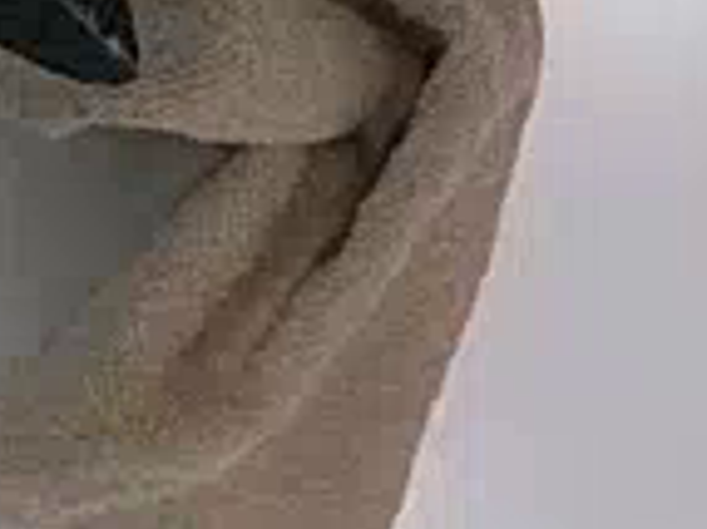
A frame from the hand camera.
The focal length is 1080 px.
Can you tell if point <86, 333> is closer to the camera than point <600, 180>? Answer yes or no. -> yes
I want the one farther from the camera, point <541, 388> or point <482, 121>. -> point <541, 388>
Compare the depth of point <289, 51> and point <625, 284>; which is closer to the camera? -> point <289, 51>
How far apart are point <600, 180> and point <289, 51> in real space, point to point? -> 169 millimeters
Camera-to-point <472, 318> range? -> 366 millimeters
